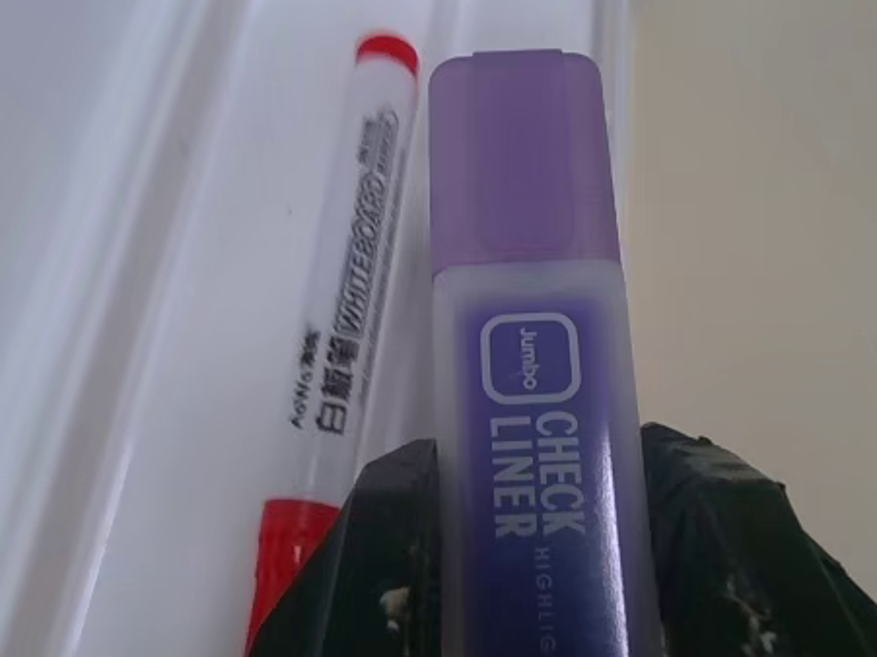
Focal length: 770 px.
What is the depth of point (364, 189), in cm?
13.6
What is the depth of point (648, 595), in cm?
8.0
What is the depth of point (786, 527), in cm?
7.0
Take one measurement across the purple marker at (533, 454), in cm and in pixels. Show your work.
Actual size ≈ 2.2 cm
Edges: (441, 456), (639, 453)
Size in pixels = √((639 - 441)² + (456 - 453)²) = 198 px
